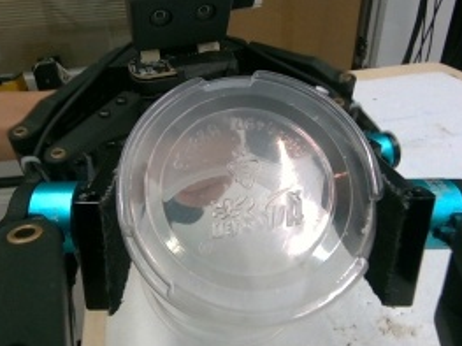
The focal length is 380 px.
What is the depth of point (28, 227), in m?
0.066
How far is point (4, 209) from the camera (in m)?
1.305
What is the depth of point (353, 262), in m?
0.076
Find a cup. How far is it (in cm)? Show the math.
Pixel: (248, 197)
Endpoints: (128, 251), (368, 146)
Size in the image = √((368 − 128)² + (251 − 146)²) = 262 px
Actual size ≈ 5.5 cm
Distance from the camera = focal length × actual size ÷ size in the image = 380 × 5.5 ÷ 262 = 8.0 cm
